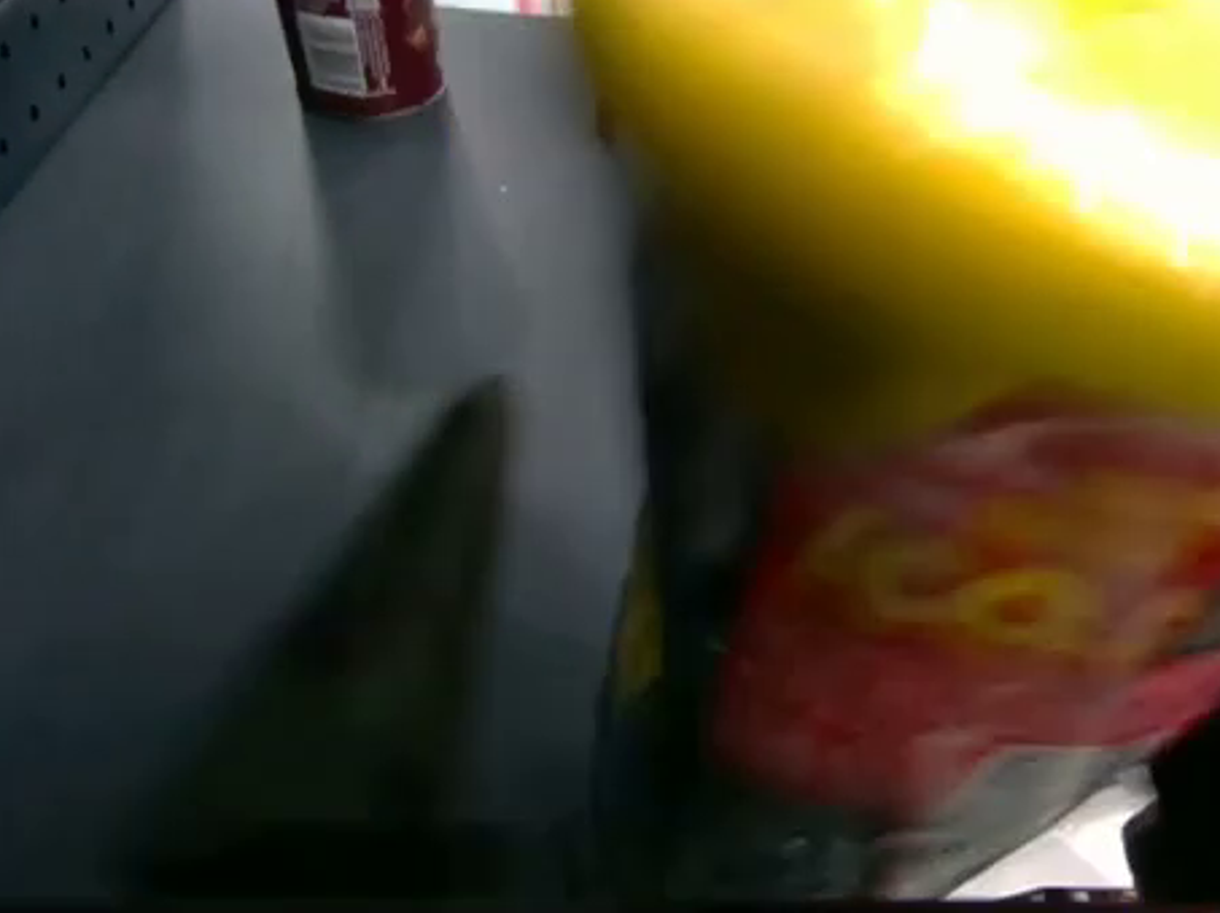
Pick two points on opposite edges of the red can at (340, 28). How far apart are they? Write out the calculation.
True size: about 6.1 cm
Endpoints: (285, 36), (432, 15)
Apparent size = sqrt((432 - 285)^2 + (36 - 15)^2) = 148 px
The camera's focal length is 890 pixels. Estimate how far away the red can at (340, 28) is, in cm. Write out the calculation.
Distance = focal length * true size / apparent size = 890 * 6.1 / 148 = 36.7 cm
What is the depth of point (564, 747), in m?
0.221
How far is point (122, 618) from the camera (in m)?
0.237
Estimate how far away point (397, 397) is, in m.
0.296
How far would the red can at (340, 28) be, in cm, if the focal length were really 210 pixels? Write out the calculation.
Distance = focal length * true size / apparent size = 210 * 6.1 / 148 = 8.7 cm
